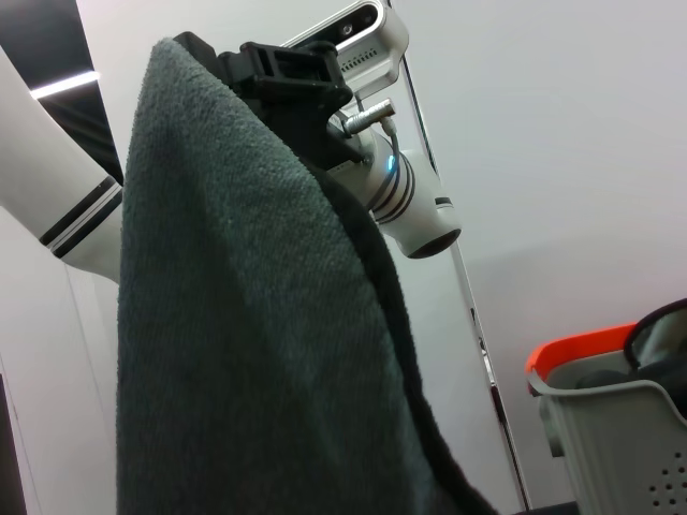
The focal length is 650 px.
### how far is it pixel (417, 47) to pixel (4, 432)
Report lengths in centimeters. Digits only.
61

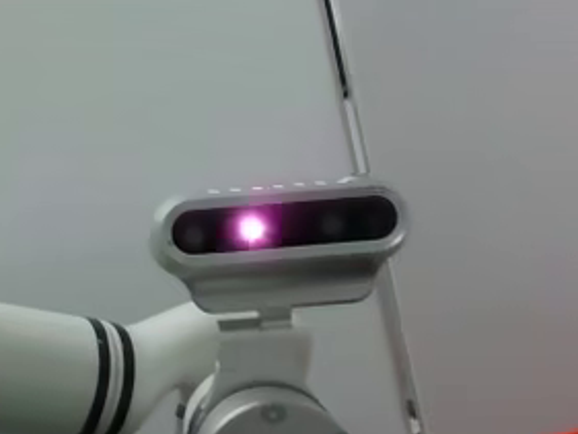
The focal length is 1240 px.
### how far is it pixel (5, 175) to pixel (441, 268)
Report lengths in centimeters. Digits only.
27

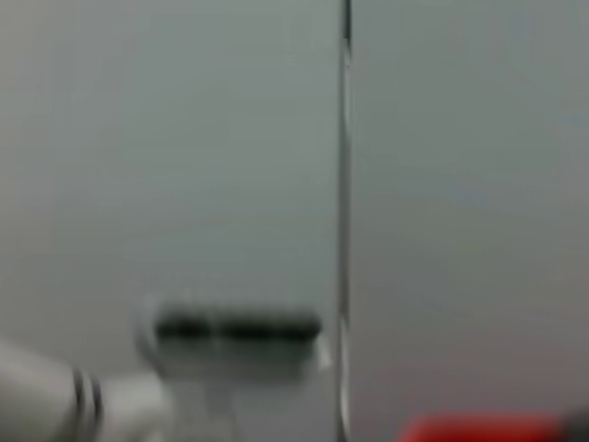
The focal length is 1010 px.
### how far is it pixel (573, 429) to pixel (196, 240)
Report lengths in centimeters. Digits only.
31

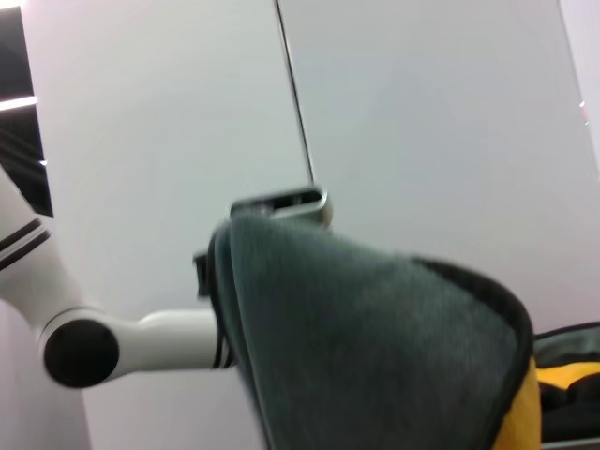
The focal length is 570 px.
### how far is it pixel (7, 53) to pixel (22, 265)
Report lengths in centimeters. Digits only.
345

